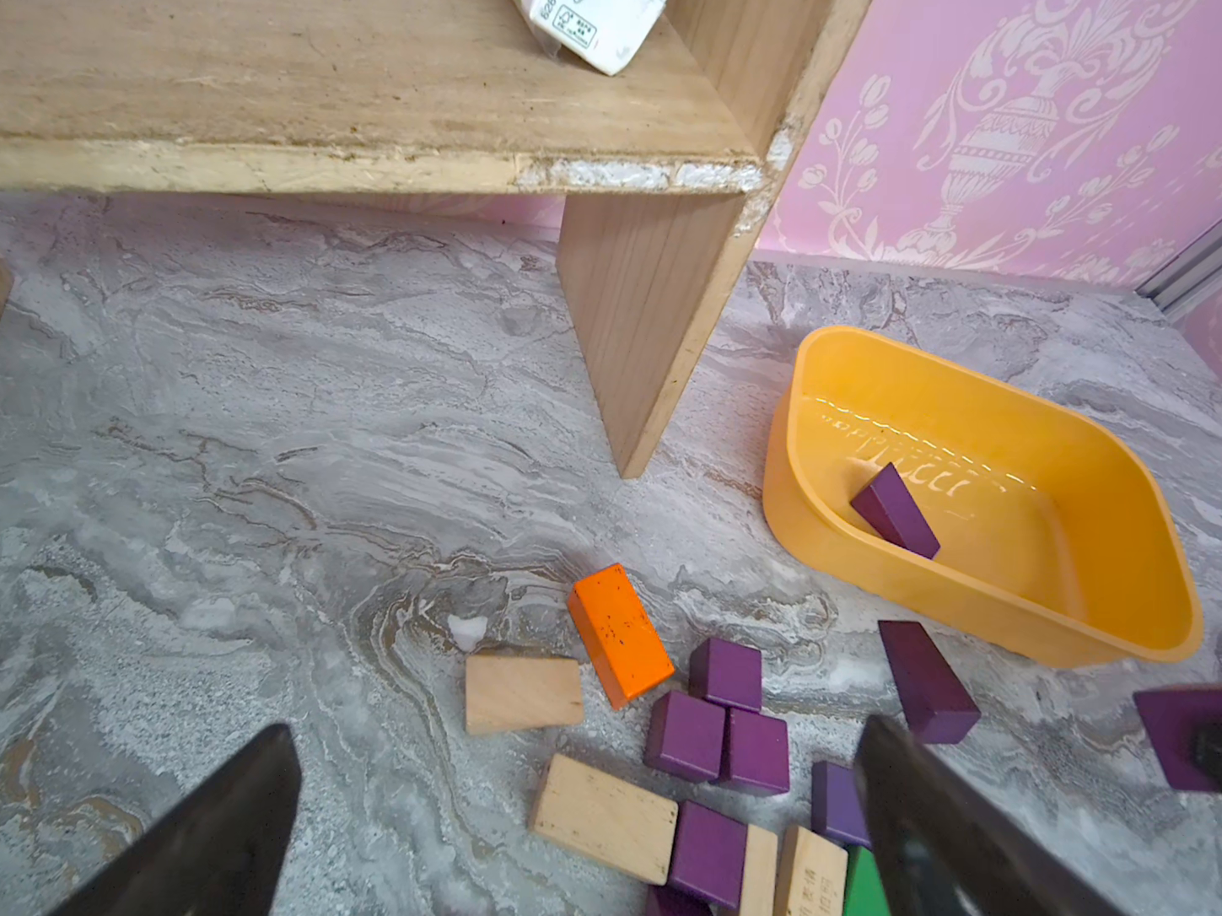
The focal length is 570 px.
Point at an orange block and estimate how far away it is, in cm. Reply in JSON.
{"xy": [605, 606], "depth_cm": 29.8}
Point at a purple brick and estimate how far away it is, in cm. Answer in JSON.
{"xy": [937, 703], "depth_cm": 30.9}
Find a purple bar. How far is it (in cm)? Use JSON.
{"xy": [724, 665], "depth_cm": 29.1}
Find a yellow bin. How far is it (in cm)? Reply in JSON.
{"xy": [1055, 573], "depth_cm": 39.2}
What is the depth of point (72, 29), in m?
0.173
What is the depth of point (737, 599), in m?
0.345
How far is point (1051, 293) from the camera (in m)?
0.595
